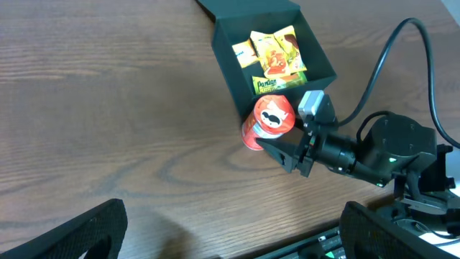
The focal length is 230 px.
Vertical direction of the yellow Apollo packet at [284, 35] from the red can at [270, 119] in the frame: up
The vertical direction in the picture that takes the green packet at [266, 85] to the yellow Apollo packet at [284, 35] is up.
